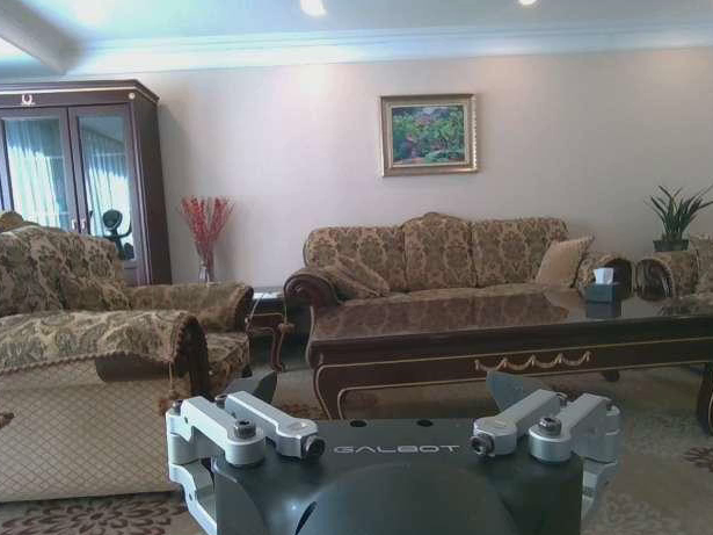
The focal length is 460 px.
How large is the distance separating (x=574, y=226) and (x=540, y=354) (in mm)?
2484

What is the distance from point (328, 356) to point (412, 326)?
361 millimetres

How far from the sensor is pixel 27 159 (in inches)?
129.22

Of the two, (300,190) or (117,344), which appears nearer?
(117,344)

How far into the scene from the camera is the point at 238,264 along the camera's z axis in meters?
3.749

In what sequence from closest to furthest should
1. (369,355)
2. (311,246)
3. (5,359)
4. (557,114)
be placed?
(5,359) < (369,355) < (311,246) < (557,114)

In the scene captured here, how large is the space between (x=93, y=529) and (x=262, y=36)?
11.285 feet

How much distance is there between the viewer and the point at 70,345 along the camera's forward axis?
1.345 meters

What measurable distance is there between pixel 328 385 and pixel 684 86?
4.047 meters

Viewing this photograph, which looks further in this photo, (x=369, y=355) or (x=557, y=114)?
(x=557, y=114)

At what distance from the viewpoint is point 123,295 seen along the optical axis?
2076mm

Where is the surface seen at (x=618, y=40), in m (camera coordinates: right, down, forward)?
(2.160, -1.874, 3.759)

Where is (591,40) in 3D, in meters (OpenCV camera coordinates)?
(1.933, -1.867, 3.748)

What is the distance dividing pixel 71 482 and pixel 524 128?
375.3cm

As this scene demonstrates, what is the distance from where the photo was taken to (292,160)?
12.185 feet

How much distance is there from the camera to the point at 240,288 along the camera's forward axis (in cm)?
233.3

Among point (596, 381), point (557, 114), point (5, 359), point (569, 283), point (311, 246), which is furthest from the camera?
point (557, 114)

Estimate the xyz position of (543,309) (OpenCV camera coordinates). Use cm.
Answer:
(83.3, 18.7, 202.7)

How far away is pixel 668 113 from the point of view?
3.808 metres

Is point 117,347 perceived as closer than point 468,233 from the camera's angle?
Yes

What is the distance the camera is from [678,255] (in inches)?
105.05

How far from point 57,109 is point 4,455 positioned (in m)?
2.629

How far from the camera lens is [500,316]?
1.901 m
